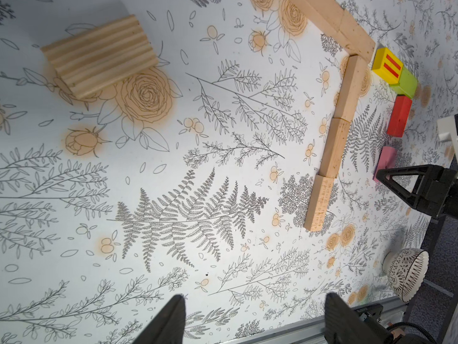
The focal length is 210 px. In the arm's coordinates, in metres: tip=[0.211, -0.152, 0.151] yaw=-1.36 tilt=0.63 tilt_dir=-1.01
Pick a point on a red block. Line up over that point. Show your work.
Red block: pixel (403, 103)
Spot straight below the gripper: (173, 207)
Error right in the image ≈ 0.374 m
Error up in the image ≈ 0.100 m
Image right, in the arm's axes = (cos(yaw), sin(yaw)) = (cos(-1.36), sin(-1.36)) = (0.209, -0.978)
Image up, in the arm's axes = (-sin(yaw), cos(yaw)) = (0.978, 0.209)
Move = error right · image right + error up · image up = 0.374 · (0.209, -0.978) + 0.100 · (0.978, 0.209) = (0.176, -0.345) m
New position = tip + move = (0.211, -0.152) + (0.176, -0.345) = (0.387, -0.497) m
Distance to move = √(0.176² + (-0.345)²) = 0.387 m
Lined up before the move (within 0.02 m)? 0.387 ≥ 0.02, so no
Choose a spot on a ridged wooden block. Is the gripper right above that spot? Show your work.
Ridged wooden block: pixel (97, 57)
Spot straight below the gripper: (173, 207)
Error right in the image ≈ -0.041 m
Error up in the image ≈ 0.112 m
Image right, in the arm's axes = (cos(yaw), sin(yaw)) = (cos(-1.36), sin(-1.36)) = (0.209, -0.978)
Image up, in the arm's axes = (-sin(yaw), cos(yaw)) = (0.978, 0.209)
Move = error right · image right + error up · image up = -0.041 · (0.209, -0.978) + 0.112 · (0.978, 0.209) = (0.101, 0.064) m
New position = tip + move = (0.211, -0.152) + (0.101, 0.064) = (0.312, -0.088) m
Distance to move = √(0.101² + 0.064²) = 0.120 m
Lined up (within 0.02 m)? 0.120 ≥ 0.02, so no
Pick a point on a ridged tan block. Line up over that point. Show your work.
Ridged tan block: pixel (323, 183)
Spot straight below the gripper: (173, 207)
Error right in the image ≈ 0.194 m
Error up in the image ≈ -0.004 m
Image right, in the arm's axes = (cos(yaw), sin(yaw)) = (cos(-1.36), sin(-1.36)) = (0.209, -0.978)
Image up, in the arm's axes = (-sin(yaw), cos(yaw)) = (0.978, 0.209)
Move = error right · image right + error up · image up = 0.194 · (0.209, -0.978) + (-0.004) · (0.978, 0.209) = (0.037, -0.191) m
New position = tip + move = (0.211, -0.152) + (0.037, -0.191) = (0.248, -0.343) m
Distance to move = √(0.037² + (-0.191)²) = 0.195 m
Lined up before the move (within 0.02 m)? 0.195 ≥ 0.02, so no
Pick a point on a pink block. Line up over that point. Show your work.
Pink block: pixel (388, 152)
Spot straight below the gripper: (173, 207)
Error right in the image ≈ 0.361 m
Error up in the image ≈ 0.025 m
Image right, in the arm's axes = (cos(yaw), sin(yaw)) = (cos(-1.36), sin(-1.36)) = (0.209, -0.978)
Image up, in the arm's axes = (-sin(yaw), cos(yaw)) = (0.978, 0.209)
Move = error right · image right + error up · image up = 0.361 · (0.209, -0.978) + 0.025 · (0.978, 0.209) = (0.100, -0.348) m
New position = tip + move = (0.211, -0.152) + (0.100, -0.348) = (0.311, -0.500) m
Distance to move = √(0.100² + (-0.348)²) = 0.362 m
Lined up before the move (within 0.02 m)? 0.362 ≥ 0.02, so no
